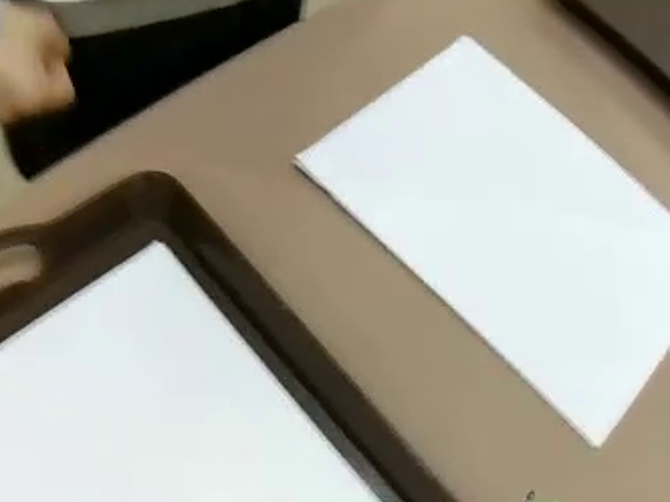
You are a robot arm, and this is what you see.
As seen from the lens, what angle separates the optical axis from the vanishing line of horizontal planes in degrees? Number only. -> 61
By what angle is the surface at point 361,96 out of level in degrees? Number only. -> 0
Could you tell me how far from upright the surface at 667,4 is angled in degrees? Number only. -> 90
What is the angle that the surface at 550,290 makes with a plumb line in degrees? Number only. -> 90
